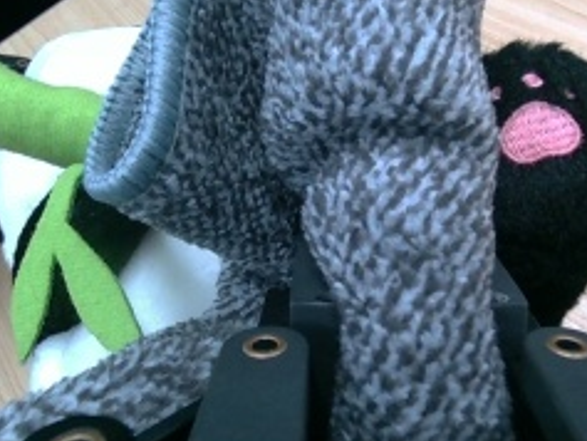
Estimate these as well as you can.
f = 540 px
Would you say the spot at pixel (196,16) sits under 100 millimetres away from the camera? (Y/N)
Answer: Y
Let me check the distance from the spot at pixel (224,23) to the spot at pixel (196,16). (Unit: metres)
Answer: roughly 0.004 metres
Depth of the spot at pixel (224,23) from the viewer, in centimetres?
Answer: roughly 8.6 centimetres
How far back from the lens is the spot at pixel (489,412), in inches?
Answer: roughly 2.6 inches
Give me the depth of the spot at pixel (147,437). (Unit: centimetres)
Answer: roughly 6.7 centimetres
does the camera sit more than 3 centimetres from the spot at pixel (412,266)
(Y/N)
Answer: Y
